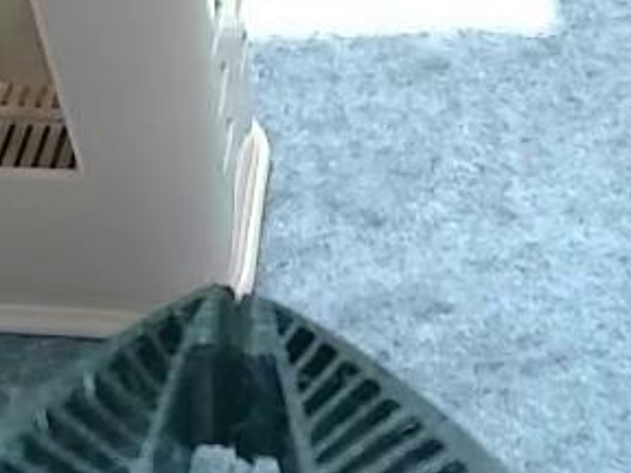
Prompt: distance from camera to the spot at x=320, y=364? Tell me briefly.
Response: Seen from the camera, the spot at x=320, y=364 lies at a depth of 0.116 meters.

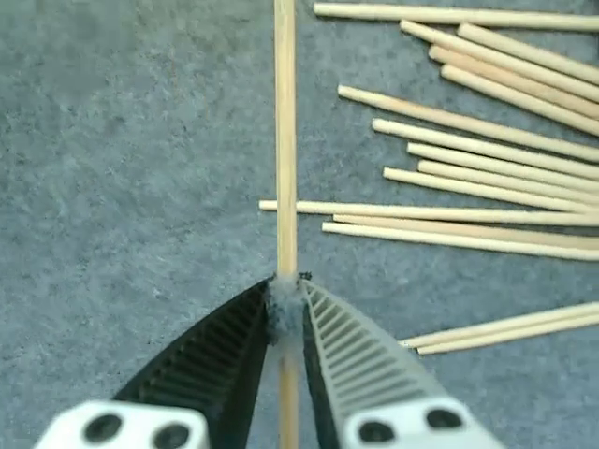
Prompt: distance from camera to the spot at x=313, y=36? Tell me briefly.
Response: Seen from the camera, the spot at x=313, y=36 lies at a depth of 0.190 meters.

